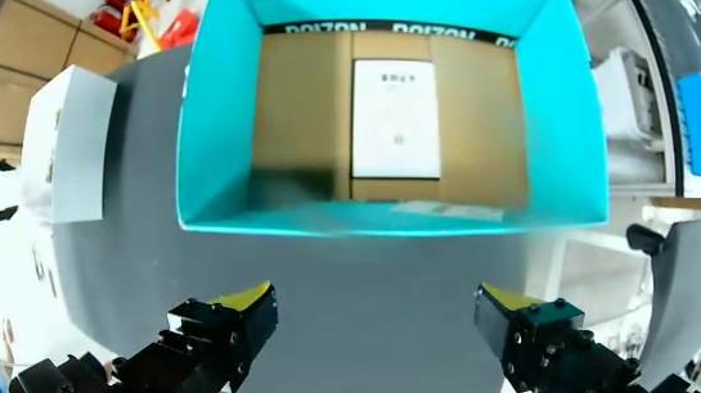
Q: Relative to the camera, is the teal shoebox closer or farther than the white card?
a) farther b) closer
A: b
Q: Measured against the teal shoebox, does the white card sit left or right in the frame?
a) right b) left
A: a
Q: Would the white card turn out narrow enough for fingers spreading to 8cm?
a) No b) Yes
A: a
